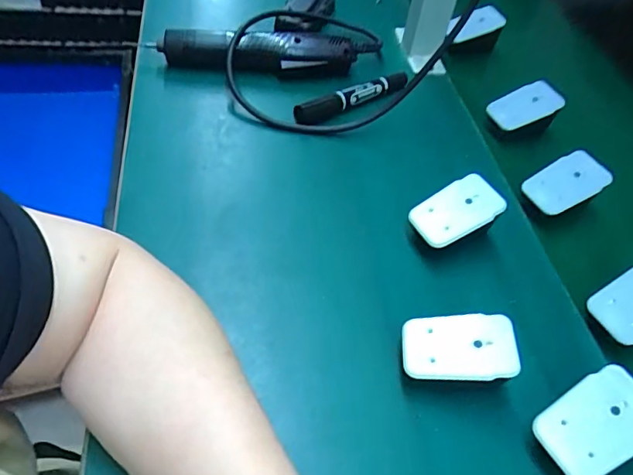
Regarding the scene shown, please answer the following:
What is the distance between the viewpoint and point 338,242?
41.5 cm

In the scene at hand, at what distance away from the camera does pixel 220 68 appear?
1.707 feet

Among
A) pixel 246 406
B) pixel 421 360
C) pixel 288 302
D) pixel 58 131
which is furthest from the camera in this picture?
pixel 58 131

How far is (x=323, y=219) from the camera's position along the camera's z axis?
42.3 cm

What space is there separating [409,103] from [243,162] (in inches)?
6.51

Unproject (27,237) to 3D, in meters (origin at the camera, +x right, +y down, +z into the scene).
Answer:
(-0.131, 0.000, 0.229)

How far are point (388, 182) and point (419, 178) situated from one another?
0.090 ft

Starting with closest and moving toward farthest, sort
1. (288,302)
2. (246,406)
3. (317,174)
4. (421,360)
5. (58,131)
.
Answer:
(246,406) → (421,360) → (288,302) → (317,174) → (58,131)

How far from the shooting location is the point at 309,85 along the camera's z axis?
1.761 feet

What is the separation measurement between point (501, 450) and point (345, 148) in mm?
284

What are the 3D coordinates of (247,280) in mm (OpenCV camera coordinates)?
(-51, 32, 376)

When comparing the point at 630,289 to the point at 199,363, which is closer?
the point at 199,363

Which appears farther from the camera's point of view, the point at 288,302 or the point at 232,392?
the point at 288,302

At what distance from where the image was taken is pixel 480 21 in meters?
0.604

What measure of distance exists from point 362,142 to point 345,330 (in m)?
0.195

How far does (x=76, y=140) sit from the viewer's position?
3.129 ft

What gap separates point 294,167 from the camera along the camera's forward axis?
45.5cm

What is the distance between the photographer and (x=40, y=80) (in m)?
0.892

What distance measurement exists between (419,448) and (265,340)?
120 mm

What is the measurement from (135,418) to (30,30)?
2.795ft

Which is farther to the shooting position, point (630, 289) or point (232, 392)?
point (630, 289)

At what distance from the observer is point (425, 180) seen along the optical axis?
45.3 centimetres

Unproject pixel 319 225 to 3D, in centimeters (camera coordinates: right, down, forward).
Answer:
(0.3, -1.0, 42.0)
